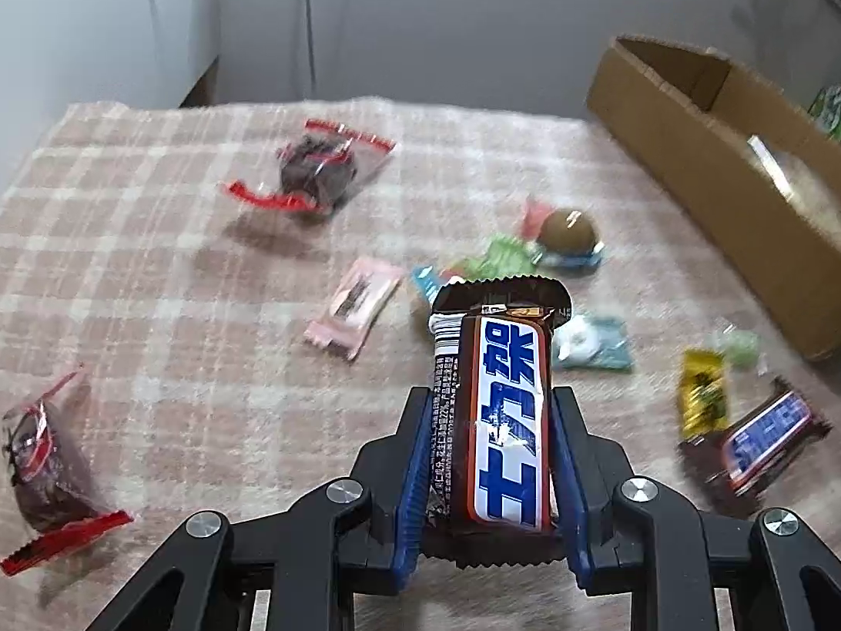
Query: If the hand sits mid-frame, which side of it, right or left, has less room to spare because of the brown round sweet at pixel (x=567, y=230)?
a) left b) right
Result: b
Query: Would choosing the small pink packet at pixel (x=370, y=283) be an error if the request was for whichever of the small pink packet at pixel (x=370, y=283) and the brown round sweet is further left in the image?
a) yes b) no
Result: b
